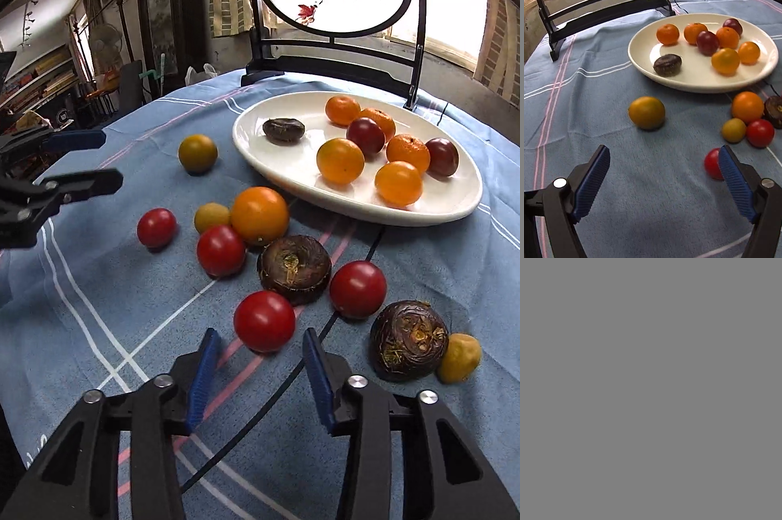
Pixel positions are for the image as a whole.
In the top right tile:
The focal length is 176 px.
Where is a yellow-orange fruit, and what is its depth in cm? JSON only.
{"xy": [647, 113], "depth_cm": 18.9}
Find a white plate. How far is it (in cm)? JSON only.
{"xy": [766, 69], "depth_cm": 20.9}
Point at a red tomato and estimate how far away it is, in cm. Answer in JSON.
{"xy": [712, 163], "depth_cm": 14.5}
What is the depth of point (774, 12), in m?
0.429
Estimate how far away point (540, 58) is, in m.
0.401
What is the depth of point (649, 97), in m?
0.199
